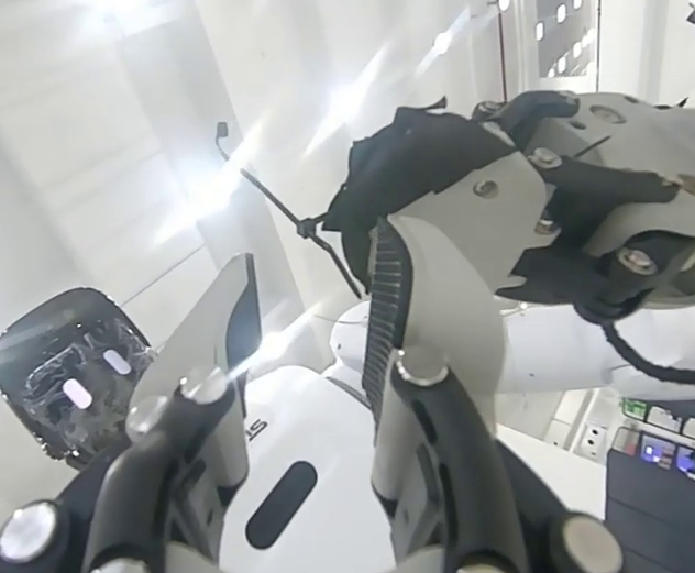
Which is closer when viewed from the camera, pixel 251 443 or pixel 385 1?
pixel 251 443

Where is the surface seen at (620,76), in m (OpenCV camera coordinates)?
(3.781, -2.970, 7.004)

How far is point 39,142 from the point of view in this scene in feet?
13.141

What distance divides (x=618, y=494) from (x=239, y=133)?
5.209m

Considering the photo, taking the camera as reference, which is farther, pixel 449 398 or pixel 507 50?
pixel 507 50

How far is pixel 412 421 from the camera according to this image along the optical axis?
0.268 feet

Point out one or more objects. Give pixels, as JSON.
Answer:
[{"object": "zip tie", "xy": [287, 211]}]

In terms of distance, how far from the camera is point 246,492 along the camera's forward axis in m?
0.374

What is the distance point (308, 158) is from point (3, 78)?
313.6 cm

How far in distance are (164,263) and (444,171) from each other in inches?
211.86

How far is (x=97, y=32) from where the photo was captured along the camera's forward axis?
409.4 cm

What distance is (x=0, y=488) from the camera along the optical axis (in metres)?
3.810

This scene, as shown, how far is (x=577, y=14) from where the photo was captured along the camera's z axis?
23.272ft

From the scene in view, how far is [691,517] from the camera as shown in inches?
185.52

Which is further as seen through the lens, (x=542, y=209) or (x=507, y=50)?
(x=507, y=50)

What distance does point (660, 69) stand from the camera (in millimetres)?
6566

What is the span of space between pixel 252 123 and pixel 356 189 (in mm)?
5492

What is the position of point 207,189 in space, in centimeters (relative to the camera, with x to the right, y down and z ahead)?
(-161.3, -111.6, 540.0)
